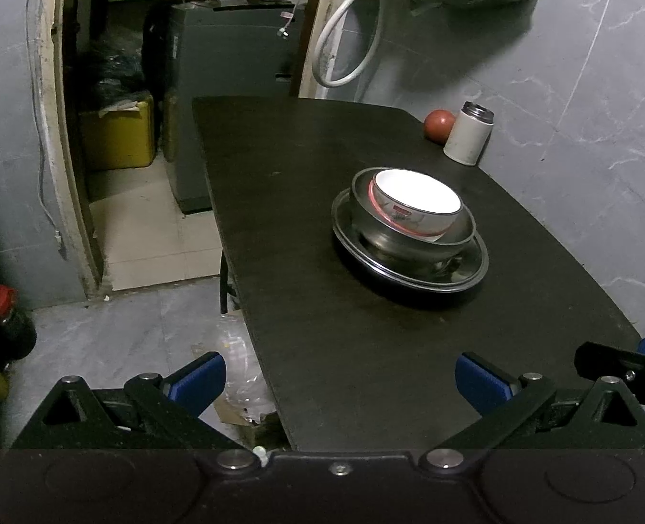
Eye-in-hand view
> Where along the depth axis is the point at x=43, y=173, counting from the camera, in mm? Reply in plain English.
About 766mm.
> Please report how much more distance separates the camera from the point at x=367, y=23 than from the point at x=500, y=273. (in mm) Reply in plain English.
It's 423mm deeper.
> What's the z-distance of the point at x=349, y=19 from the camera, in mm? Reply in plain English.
Approximately 821mm.
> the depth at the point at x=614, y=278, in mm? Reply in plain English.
Somewhere near 406mm.
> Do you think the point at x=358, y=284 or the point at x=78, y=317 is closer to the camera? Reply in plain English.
It looks like the point at x=358, y=284 is nearer.
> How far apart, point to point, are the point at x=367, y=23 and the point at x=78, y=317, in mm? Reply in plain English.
Estimated: 1314mm.
